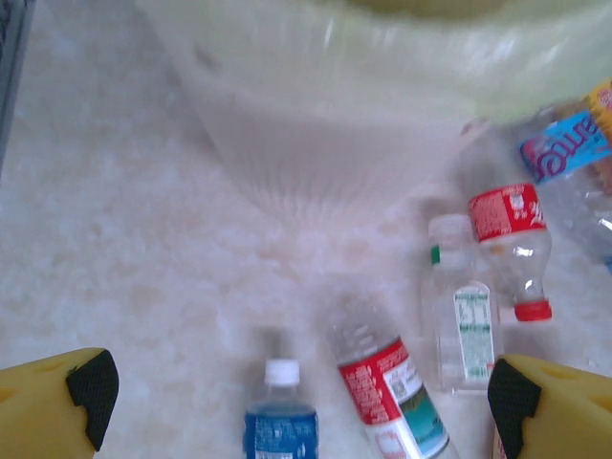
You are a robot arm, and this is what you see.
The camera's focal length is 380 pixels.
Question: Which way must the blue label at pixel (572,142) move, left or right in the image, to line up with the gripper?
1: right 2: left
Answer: 2

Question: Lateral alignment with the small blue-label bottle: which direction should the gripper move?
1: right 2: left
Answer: 2

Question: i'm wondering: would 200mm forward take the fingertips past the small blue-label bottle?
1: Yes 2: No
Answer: 1

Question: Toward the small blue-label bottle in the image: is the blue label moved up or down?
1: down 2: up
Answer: 1

